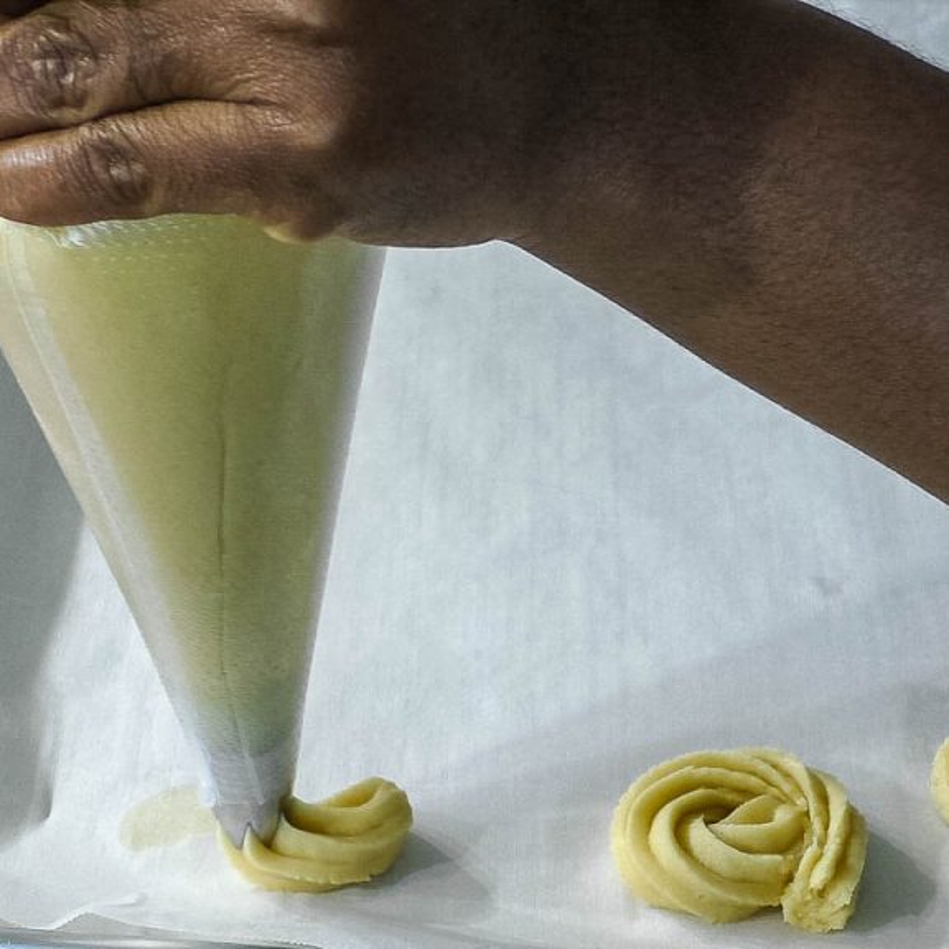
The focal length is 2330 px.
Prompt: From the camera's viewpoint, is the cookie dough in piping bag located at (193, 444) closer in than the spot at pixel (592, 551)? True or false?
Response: true

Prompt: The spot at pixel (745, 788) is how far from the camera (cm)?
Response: 63.7 cm

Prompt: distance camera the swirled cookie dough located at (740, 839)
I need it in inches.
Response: 24.3 in

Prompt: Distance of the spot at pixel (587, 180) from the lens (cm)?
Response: 47.3 cm

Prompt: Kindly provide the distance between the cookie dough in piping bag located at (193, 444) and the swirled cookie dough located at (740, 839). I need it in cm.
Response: 19.5 cm

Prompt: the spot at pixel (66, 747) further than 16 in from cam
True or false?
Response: true

